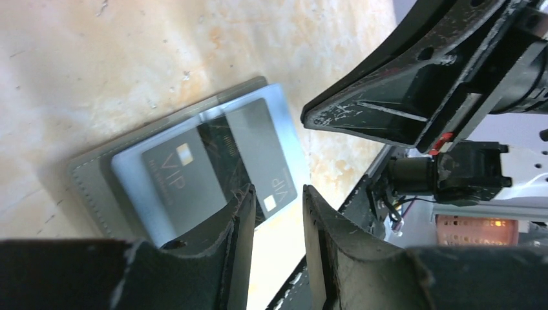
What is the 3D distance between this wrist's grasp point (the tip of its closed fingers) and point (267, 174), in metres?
0.056

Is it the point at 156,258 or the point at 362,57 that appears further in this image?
the point at 362,57

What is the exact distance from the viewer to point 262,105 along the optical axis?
199 millimetres

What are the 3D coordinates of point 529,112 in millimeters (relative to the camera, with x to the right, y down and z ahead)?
(182, -31, 200)

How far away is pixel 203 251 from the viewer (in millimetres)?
66

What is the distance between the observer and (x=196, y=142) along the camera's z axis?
0.161 meters

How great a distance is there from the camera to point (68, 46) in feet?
0.414

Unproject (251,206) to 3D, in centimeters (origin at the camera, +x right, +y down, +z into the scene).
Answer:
(-1.2, 2.4, 12.9)

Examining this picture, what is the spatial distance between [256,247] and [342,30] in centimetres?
29.2

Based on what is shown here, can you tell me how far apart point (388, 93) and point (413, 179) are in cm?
29.5

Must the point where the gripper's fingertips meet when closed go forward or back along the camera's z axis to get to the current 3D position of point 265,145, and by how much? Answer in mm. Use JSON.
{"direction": "forward", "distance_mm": 53}

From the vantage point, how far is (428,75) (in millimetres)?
171

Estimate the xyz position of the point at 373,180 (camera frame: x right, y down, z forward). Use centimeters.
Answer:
(13.8, 3.7, 40.8)

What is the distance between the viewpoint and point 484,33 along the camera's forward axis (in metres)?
0.142

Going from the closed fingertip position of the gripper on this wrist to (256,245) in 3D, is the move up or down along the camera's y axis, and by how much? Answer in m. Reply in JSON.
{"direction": "down", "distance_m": 0.052}

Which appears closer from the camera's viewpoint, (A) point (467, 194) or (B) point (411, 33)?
(B) point (411, 33)

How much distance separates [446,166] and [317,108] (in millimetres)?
302

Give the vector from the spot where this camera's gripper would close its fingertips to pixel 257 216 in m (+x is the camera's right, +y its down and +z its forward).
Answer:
(-0.015, 0.025, 0.053)

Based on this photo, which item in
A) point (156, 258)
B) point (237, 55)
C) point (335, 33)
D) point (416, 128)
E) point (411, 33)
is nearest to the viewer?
point (156, 258)

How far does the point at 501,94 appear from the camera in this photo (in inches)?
6.29

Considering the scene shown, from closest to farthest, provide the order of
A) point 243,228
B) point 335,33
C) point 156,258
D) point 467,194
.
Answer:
point 156,258 < point 243,228 < point 335,33 < point 467,194

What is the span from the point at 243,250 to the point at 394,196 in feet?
1.310

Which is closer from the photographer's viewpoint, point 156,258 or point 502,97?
point 156,258

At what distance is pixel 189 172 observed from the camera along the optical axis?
0.157 m

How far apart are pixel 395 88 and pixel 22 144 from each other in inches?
7.55

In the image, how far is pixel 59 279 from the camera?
0.106 feet

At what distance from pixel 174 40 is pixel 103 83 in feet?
0.172
